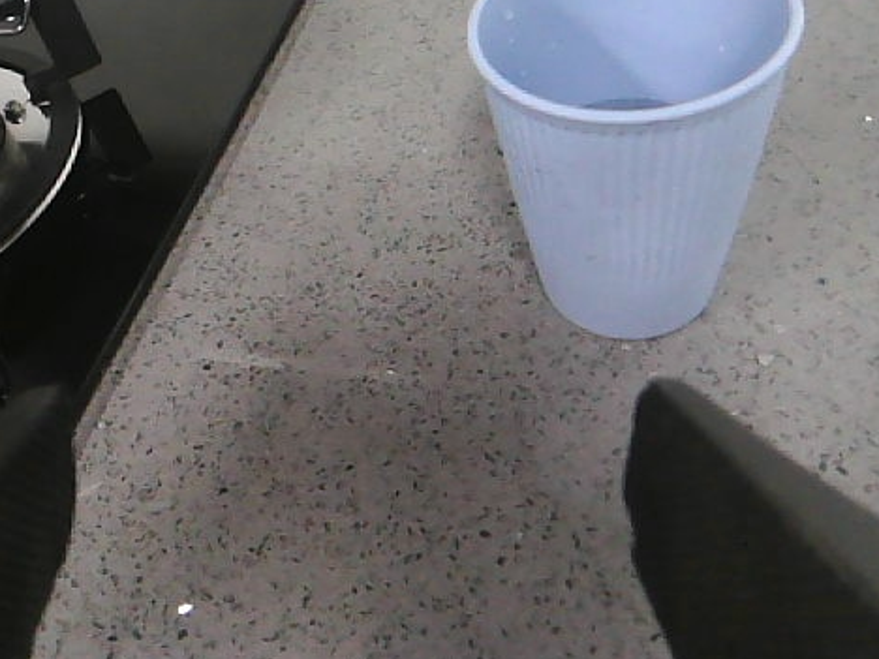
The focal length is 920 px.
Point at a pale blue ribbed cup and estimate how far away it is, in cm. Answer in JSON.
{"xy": [630, 49], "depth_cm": 28.1}
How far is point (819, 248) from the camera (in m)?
0.30
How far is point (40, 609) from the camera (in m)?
0.10
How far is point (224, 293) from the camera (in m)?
0.34
